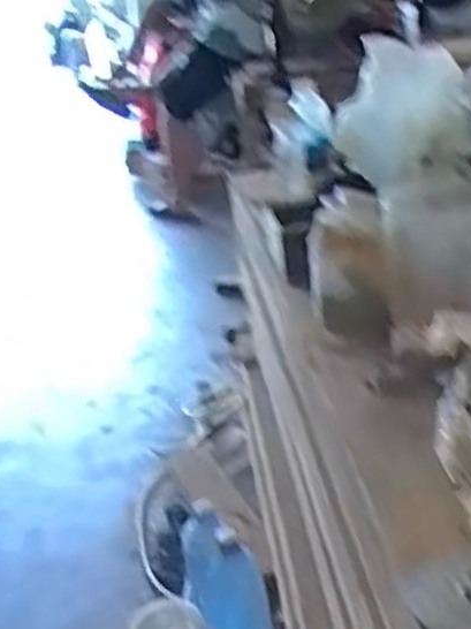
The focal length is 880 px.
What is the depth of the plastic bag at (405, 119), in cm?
124.8
